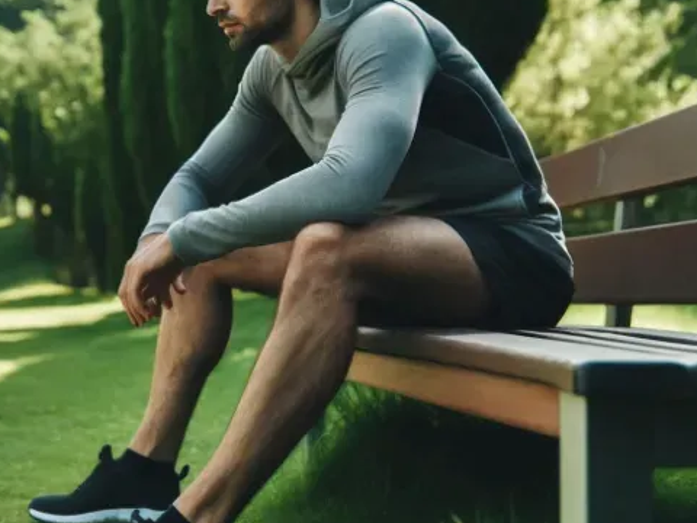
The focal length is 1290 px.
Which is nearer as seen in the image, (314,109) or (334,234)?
(334,234)

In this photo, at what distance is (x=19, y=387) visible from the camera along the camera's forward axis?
750 centimetres

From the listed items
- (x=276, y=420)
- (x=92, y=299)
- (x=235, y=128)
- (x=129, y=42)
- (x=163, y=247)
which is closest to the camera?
(x=276, y=420)

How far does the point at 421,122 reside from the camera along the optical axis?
2.72 metres

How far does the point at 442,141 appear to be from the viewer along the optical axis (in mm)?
2697

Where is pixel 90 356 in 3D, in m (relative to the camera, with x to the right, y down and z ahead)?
(-1.95, 0.72, 9.62)

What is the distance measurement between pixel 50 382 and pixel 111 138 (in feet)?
25.5

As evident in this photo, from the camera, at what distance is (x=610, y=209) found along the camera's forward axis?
20.3 m

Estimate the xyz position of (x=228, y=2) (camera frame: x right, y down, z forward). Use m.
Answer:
(-0.25, -0.55, 2.72)

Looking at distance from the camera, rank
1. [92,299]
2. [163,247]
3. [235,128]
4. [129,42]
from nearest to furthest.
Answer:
[163,247] → [235,128] → [129,42] → [92,299]

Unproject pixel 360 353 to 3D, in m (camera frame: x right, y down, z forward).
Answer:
(0.03, 0.21, 2.95)

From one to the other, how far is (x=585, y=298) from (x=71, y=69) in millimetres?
27954

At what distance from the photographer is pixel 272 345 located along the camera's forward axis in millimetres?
2250

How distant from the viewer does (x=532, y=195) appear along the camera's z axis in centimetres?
272

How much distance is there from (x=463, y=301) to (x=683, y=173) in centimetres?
90

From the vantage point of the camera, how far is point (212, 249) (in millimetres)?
2545

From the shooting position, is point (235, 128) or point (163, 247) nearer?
point (163, 247)

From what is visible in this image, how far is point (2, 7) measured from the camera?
54.2m

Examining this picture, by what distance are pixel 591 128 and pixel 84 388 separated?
13346 millimetres

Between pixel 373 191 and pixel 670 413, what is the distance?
82 centimetres

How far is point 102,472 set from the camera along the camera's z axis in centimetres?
323

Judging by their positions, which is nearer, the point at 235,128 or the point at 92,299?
the point at 235,128

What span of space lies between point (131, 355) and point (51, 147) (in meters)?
17.7
